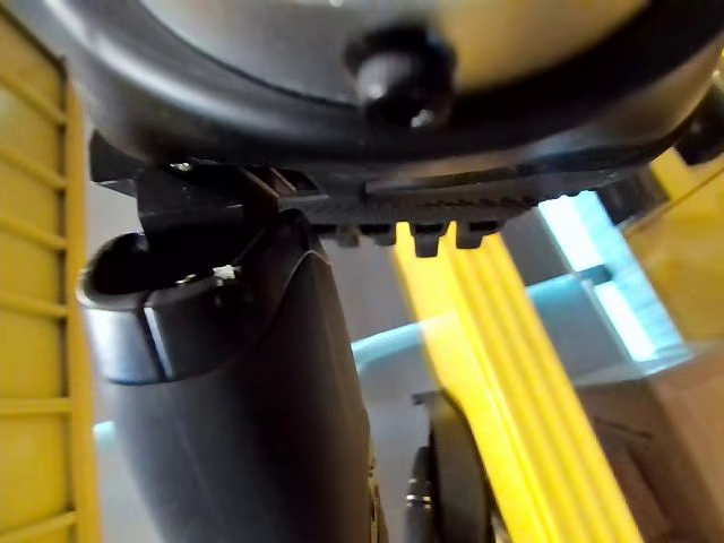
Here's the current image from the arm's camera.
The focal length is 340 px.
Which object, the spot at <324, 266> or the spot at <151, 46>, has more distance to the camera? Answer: the spot at <324, 266>
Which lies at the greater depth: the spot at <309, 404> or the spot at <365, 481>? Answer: the spot at <365, 481>
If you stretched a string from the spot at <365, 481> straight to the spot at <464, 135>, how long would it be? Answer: 7.9 centimeters
